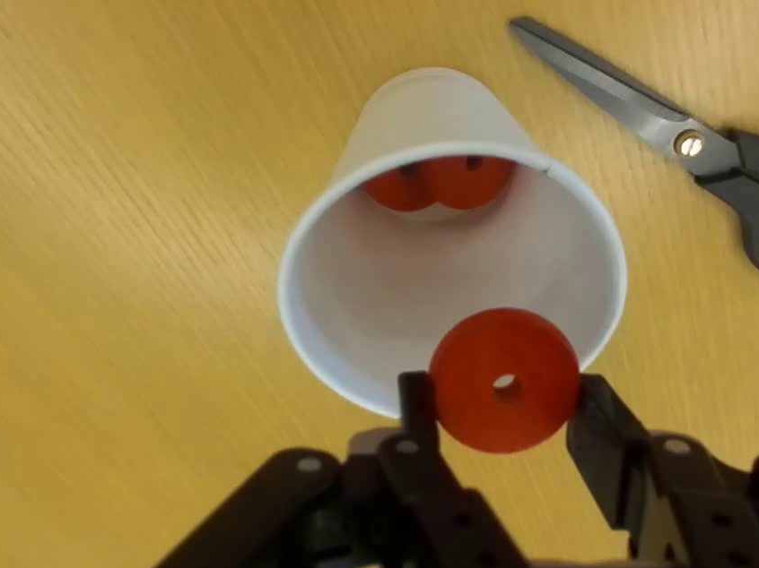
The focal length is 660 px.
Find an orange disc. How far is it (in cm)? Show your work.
Pixel: (502, 364)
Edge pixels: (492, 309), (519, 449)
Size in pixels = sqrt((519 - 492)^2 + (449 - 309)^2) = 143 px
True size: about 3.6 cm
Distance = focal length * true size / size in pixels = 660 * 3.6 / 143 = 16.6 cm
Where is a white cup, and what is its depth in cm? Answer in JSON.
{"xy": [391, 274], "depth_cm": 23.7}
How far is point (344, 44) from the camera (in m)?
0.234
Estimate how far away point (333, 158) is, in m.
0.259
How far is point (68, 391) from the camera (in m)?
0.332
